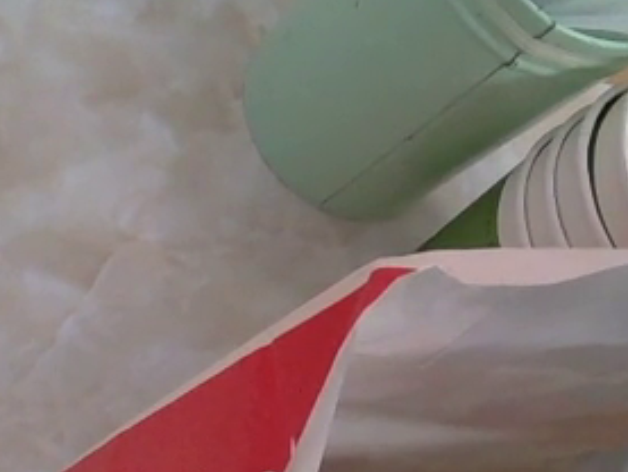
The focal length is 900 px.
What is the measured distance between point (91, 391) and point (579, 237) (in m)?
0.185

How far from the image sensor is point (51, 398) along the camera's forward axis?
330 millimetres

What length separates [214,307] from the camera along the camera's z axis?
0.372 metres

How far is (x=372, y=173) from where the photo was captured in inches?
14.71

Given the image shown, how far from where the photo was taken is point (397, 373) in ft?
0.576

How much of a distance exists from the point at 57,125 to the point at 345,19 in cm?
12.5

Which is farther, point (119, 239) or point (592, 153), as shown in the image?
point (119, 239)

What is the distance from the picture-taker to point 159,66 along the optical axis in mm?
398

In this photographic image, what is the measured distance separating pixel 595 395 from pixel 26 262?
231 millimetres

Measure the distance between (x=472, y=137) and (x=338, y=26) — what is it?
6.3cm

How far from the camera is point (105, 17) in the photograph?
39.4cm

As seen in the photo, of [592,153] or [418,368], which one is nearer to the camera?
[418,368]

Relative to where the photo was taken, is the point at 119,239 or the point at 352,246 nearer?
the point at 119,239

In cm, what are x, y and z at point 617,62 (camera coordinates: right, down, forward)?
(9.3, -5.2, 29.5)

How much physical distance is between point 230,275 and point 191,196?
38 millimetres

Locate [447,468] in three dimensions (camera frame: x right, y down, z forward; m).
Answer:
(0.036, 0.062, 0.236)

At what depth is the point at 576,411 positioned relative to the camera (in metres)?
0.197

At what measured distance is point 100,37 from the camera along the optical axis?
0.390 meters

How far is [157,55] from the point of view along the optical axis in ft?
1.308

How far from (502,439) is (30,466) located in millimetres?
187

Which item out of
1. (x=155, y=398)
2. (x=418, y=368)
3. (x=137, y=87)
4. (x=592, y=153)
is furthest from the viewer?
(x=137, y=87)

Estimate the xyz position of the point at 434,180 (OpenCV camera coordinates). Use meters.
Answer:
(0.049, -0.022, 0.383)

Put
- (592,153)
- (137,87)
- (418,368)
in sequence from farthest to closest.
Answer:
(137,87), (592,153), (418,368)
